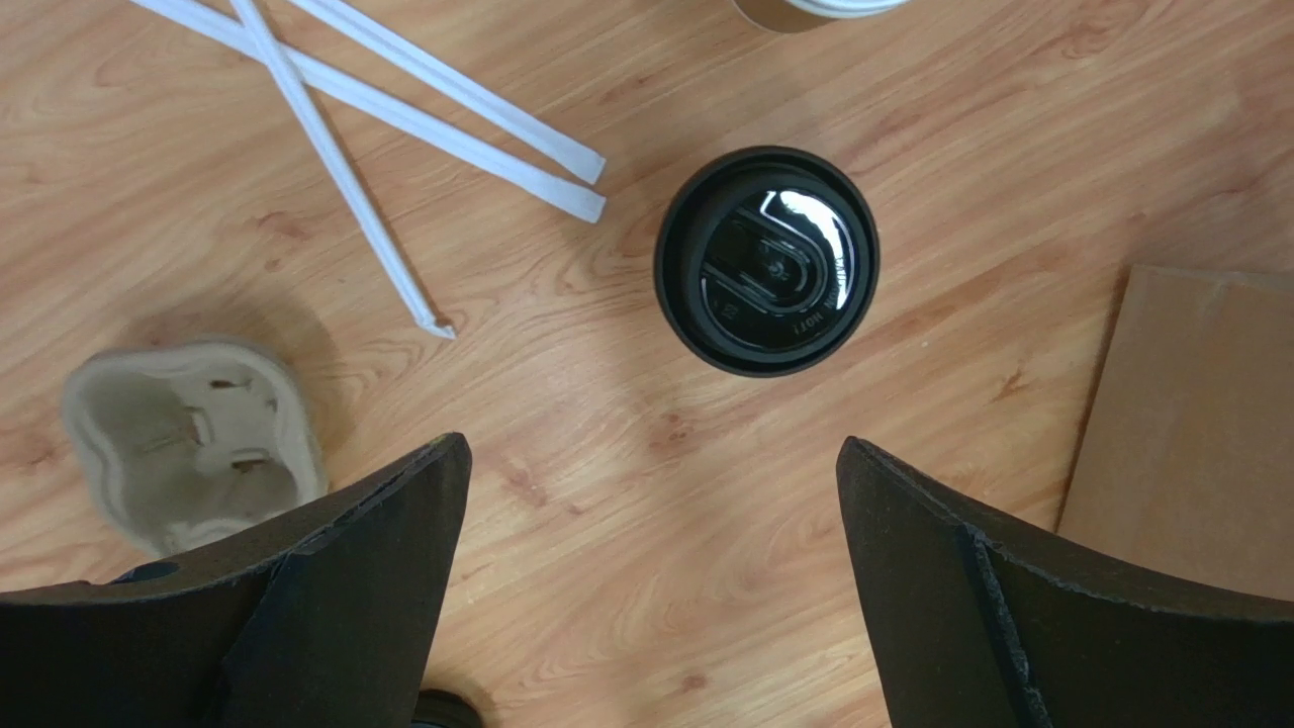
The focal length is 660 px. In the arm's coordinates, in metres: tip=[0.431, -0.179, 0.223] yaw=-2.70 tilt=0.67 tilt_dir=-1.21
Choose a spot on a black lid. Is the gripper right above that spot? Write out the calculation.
Black lid: pixel (765, 246)
Going straight down, the gripper lands at: (632, 325)
Offset right in the picture ≈ 0.047 m
Offset up in the picture ≈ 0.044 m
Picture right, in the arm's axes = (cos(yaw), sin(yaw)) = (cos(-2.70), sin(-2.70)) = (-0.904, -0.427)
Picture up, in the arm's axes = (-sin(yaw), cos(yaw)) = (0.427, -0.904)
Move = offset right × picture right + offset up × picture up = 0.047 × (-0.904, -0.427) + 0.044 × (0.427, -0.904) = (-0.024, -0.060) m
Goal = tip + move = (0.431, -0.179) + (-0.024, -0.060) = (0.407, -0.239) m
Length of the move = √((-0.024)² + (-0.060)²) = 0.065 m
Lined up (within 0.02 m)? 0.065 ≥ 0.02, so no
